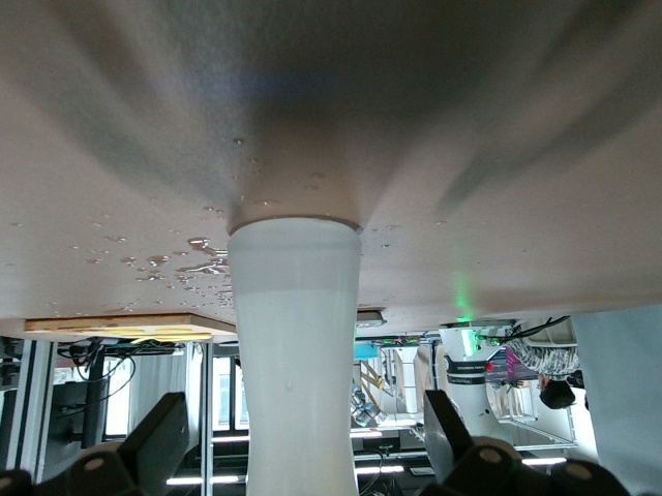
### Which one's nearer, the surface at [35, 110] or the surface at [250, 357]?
The surface at [35, 110].

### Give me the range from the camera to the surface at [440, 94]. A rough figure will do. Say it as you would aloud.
Ten centimetres.

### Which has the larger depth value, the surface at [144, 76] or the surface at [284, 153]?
The surface at [284, 153].

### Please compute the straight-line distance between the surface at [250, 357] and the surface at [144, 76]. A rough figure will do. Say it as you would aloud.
Thirteen centimetres.

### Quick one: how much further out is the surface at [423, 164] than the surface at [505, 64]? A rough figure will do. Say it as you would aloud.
Five centimetres.

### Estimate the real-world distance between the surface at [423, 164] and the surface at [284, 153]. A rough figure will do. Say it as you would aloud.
Five centimetres.

